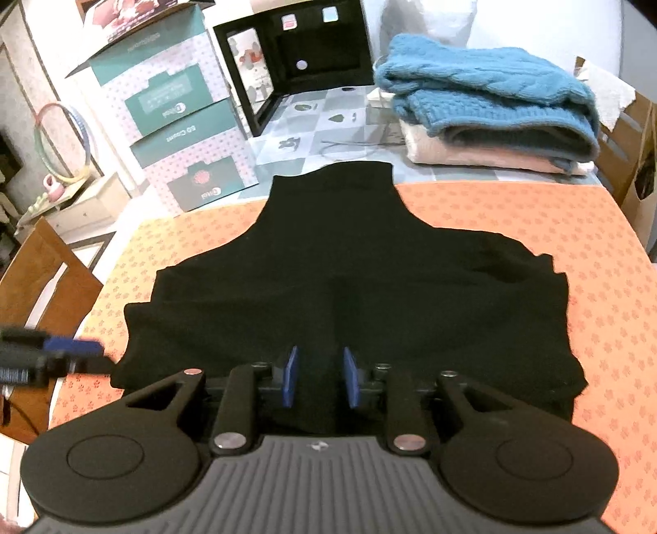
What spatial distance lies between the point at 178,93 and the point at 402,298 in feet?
1.240

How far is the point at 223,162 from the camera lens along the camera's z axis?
42.3cm

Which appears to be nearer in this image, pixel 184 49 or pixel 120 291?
pixel 184 49

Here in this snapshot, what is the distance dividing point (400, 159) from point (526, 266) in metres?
0.273

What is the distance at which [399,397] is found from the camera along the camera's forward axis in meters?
0.074

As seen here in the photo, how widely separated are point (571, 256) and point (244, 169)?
0.466 meters

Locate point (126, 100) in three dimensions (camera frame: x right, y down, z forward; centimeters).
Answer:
(-26.4, -24.1, 29.5)

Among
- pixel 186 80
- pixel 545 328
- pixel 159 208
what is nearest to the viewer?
pixel 545 328

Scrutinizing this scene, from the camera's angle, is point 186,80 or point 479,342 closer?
point 479,342

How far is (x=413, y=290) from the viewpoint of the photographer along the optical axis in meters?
0.266

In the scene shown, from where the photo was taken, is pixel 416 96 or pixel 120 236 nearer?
pixel 416 96

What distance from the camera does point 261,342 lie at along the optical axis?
0.273 meters

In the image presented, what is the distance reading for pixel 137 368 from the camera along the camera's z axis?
0.266m

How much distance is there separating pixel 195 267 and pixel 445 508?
359mm

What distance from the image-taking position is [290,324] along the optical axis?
27.7 cm

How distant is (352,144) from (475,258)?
0.323m

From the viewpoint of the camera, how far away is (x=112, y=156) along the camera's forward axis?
81.27 inches

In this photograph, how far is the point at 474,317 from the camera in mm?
229

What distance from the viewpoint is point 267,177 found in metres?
0.478

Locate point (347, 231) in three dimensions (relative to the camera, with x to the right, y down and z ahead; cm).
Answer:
(2.9, -5.3, 34.2)

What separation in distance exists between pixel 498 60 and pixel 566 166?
0.188 m

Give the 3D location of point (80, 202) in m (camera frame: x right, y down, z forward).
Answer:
(-2.136, -0.675, 2.015)

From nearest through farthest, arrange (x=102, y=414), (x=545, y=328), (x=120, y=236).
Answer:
(x=102, y=414)
(x=545, y=328)
(x=120, y=236)
